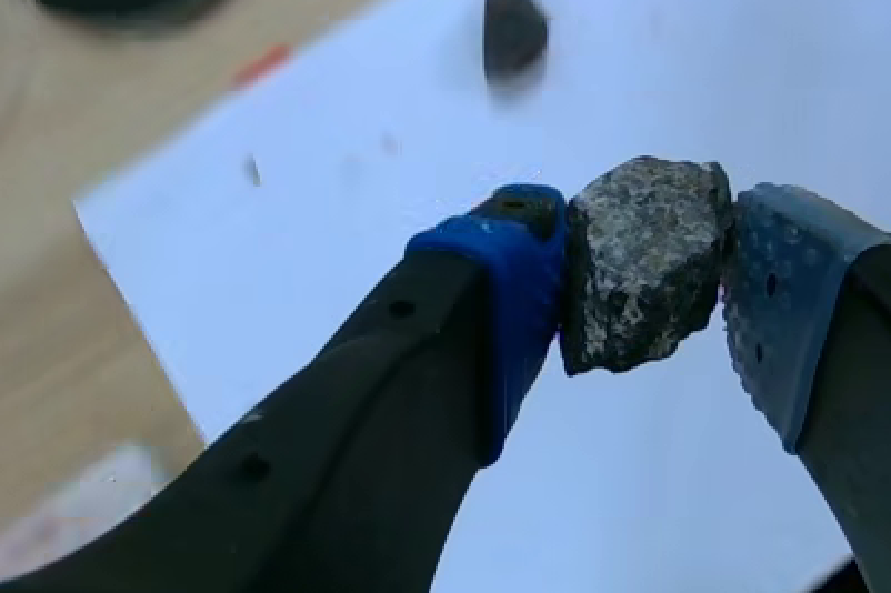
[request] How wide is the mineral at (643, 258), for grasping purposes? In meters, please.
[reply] roughly 0.024 meters
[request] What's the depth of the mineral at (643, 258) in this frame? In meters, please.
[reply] roughly 0.132 meters
